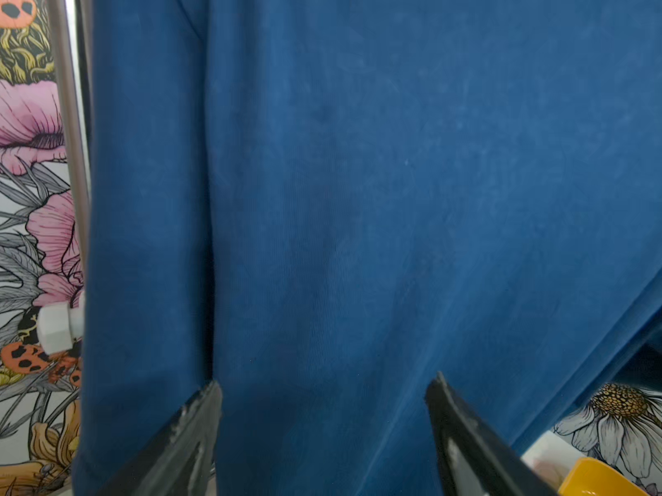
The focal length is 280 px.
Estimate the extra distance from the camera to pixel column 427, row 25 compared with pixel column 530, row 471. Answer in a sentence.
The gap is 3.0cm.

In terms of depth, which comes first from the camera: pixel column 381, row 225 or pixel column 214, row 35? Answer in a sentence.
I'd say pixel column 214, row 35.

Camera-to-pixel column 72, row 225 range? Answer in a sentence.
Pixel column 72, row 225 sits about 33.9cm away.

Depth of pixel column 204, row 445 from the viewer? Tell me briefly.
7.7cm or so.

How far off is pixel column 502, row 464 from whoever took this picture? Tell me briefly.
About 6.5cm from the camera.

